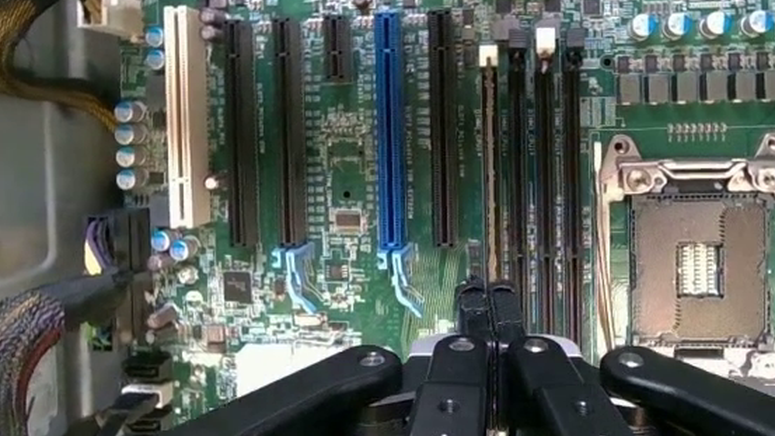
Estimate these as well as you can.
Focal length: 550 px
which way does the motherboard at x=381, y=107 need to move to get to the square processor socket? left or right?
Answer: Right.
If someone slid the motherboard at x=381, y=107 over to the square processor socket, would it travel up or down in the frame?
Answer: Down.
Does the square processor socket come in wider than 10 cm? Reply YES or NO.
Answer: NO.
